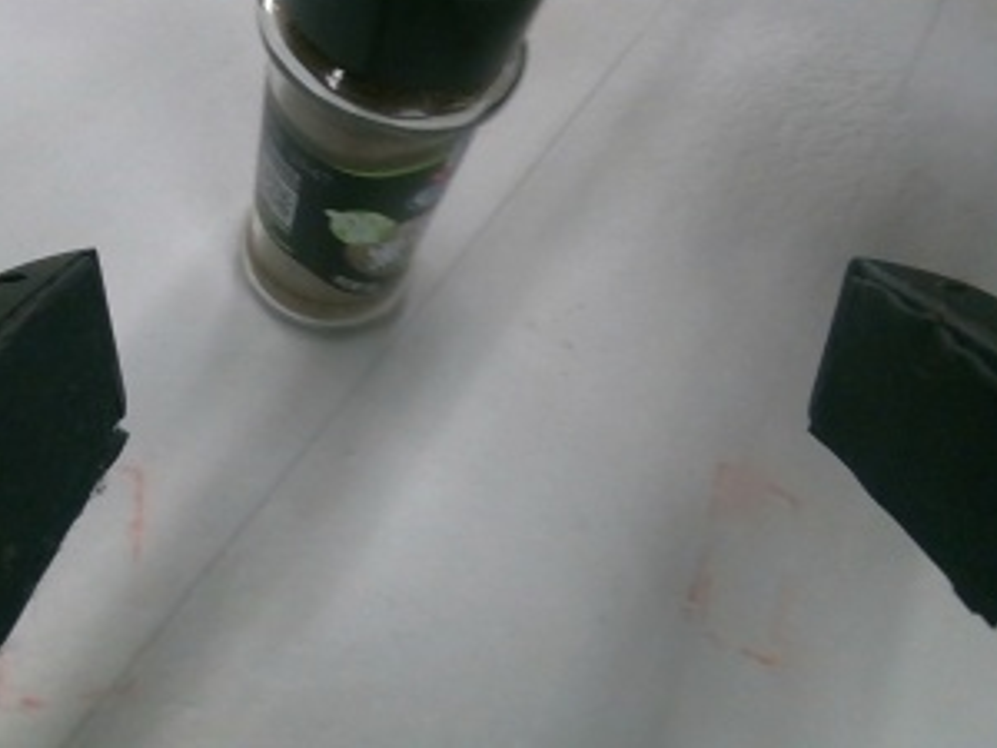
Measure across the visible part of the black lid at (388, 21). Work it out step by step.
Real size ≈ 3.2 cm
Edge pixels: (290, 21), (526, 21)
Size in the image = 526 − 290 = 236 px
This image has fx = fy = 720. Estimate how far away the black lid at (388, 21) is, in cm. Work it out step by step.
Depth = focal length × real size ÷ size in the image = 720 × 3.2 ÷ 236 = 9.8 cm
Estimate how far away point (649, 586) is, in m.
0.166
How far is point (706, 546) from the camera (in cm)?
17.4
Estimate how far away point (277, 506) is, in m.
0.152
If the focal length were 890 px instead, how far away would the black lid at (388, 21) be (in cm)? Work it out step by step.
Depth = focal length × real size ÷ size in the image = 890 × 3.2 ÷ 236 = 12.1 cm
